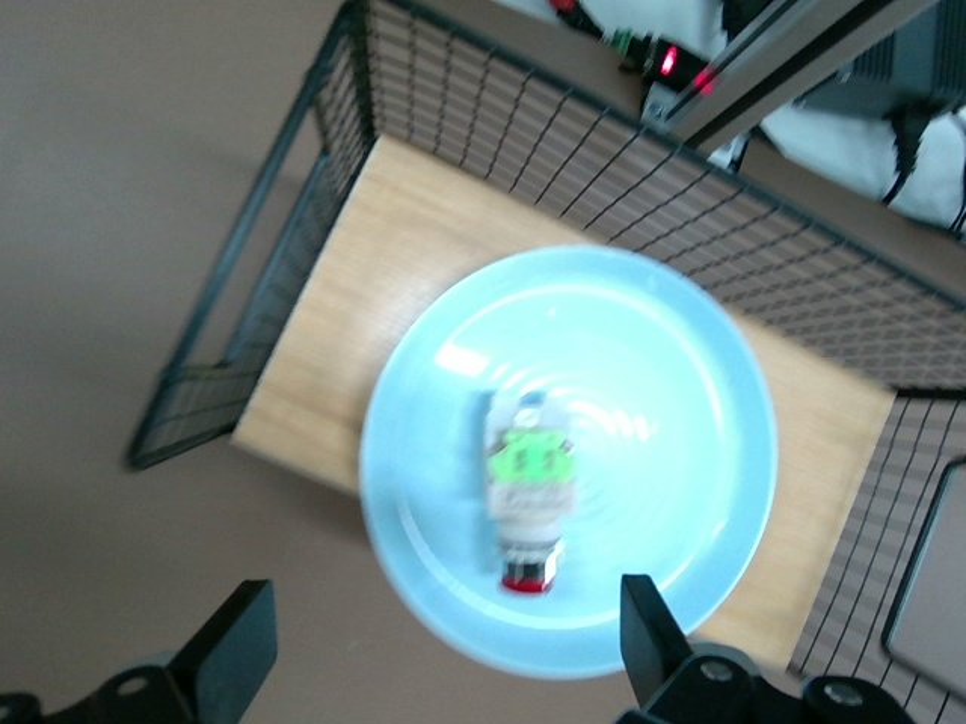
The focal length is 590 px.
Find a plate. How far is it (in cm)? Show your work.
Location: (595, 328)
Endpoints: (379, 560), (755, 360)
Apparent span = sqrt((755 - 379)^2 + (560 - 360)^2) = 426 px
Real span ≈ 18.9 cm
Distance = focal length * real span / apparent span = 590 * 18.9 / 426 = 26.2 cm
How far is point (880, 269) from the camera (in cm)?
20.4
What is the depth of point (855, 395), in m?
0.299
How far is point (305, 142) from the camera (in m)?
0.407
